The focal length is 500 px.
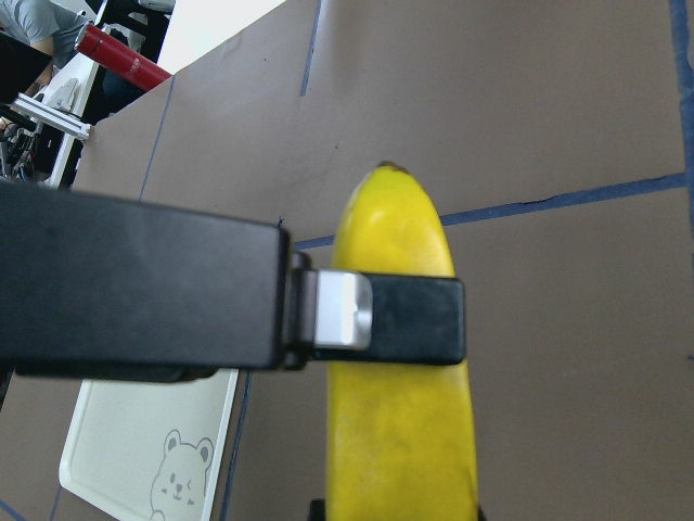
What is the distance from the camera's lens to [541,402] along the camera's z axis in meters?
0.325

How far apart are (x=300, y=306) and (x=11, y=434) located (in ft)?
3.571

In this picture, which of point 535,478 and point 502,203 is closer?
point 535,478

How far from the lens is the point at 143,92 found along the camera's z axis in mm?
1193

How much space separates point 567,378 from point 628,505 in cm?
7.6

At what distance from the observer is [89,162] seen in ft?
3.732

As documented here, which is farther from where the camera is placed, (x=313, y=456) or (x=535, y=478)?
(x=313, y=456)

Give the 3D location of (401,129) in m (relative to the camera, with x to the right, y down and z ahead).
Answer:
(0.052, -0.126, 0.491)

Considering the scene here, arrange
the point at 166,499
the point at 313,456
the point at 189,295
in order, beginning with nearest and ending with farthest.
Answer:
the point at 189,295 → the point at 313,456 → the point at 166,499

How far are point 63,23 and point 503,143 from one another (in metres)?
2.542

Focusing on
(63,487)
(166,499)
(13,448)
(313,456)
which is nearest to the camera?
(313,456)

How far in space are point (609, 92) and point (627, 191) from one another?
3.16 inches

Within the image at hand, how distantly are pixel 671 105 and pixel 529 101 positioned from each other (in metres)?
0.103

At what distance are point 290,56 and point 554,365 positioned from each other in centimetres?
53.4

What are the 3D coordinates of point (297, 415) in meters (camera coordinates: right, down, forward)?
(-0.047, 0.145, 0.465)

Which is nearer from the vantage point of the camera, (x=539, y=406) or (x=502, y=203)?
(x=539, y=406)

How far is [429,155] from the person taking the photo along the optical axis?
45.5 cm

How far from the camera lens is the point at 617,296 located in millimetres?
314

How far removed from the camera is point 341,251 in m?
0.136

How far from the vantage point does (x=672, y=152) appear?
1.044ft

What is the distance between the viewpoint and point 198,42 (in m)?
1.136

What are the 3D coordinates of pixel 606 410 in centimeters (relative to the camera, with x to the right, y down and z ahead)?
(15.4, 9.1, 29.9)

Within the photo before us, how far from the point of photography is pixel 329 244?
0.509 meters
